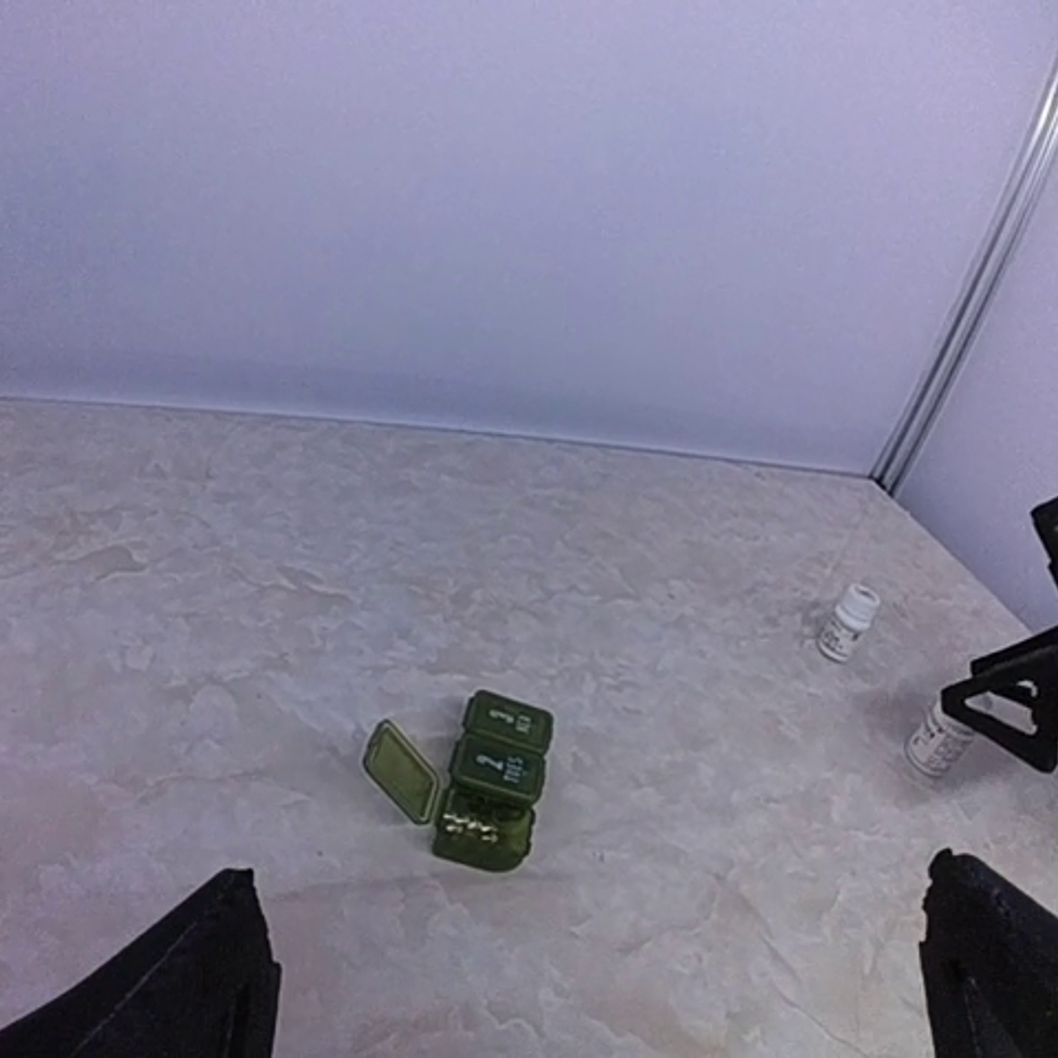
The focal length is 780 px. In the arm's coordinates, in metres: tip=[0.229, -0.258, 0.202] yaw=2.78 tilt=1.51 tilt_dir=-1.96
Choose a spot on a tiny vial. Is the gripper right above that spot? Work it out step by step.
Tiny vial: pixel (940, 739)
Where the gripper would land: below the picture
Offset right in the picture ≈ 0.290 m
Offset up in the picture ≈ 0.260 m
Picture right, in the arm's axes = (cos(yaw), sin(yaw)) = (cos(2.78), sin(2.78)) = (-0.935, 0.354)
Picture up, in the arm's axes = (-sin(yaw), cos(yaw)) = (-0.354, -0.935)
Move = offset right × picture right + offset up × picture up = 0.290 × (-0.935, 0.354) + 0.260 × (-0.354, -0.935) = (-0.363, -0.140) m
Goal = tip + move = (0.229, -0.258) + (-0.363, -0.140) = (-0.134, -0.398) m
Length of the move = √((-0.363)² + (-0.140)²) = 0.389 m
Lined up (within 0.02 m)? 0.389 ≥ 0.02, so no
